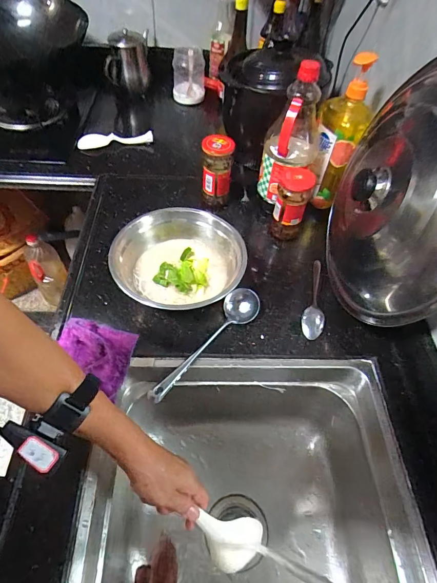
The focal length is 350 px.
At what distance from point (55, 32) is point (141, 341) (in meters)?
0.988

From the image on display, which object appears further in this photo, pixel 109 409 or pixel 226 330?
pixel 226 330

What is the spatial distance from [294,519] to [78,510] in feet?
1.268

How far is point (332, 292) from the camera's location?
62.7 cm

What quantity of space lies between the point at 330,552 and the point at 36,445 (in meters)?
0.508

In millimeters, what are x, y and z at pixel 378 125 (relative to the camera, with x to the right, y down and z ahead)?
(267, -278, 582)

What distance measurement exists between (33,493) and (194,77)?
1.065 metres

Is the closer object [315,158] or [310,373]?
[310,373]

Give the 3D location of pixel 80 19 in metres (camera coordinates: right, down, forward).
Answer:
(-0.376, -0.742, 0.951)

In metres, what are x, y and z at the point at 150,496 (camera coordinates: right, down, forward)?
(-0.078, 0.234, 0.398)

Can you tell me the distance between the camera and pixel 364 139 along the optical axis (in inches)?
24.37

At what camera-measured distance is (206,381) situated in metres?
0.577

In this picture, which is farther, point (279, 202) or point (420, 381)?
point (279, 202)

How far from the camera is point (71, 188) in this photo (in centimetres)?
86.6

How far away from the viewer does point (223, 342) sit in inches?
22.99

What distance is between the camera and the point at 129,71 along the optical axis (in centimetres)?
103.6

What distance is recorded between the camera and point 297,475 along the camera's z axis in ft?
2.173

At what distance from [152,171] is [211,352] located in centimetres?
52.1

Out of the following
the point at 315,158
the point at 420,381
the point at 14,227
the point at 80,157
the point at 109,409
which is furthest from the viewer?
the point at 14,227

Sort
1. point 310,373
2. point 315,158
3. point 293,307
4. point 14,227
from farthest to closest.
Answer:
point 14,227 → point 315,158 → point 293,307 → point 310,373

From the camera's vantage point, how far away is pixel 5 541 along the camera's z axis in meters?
0.411

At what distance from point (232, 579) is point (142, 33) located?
51.89 inches

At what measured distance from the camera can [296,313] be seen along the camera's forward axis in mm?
626
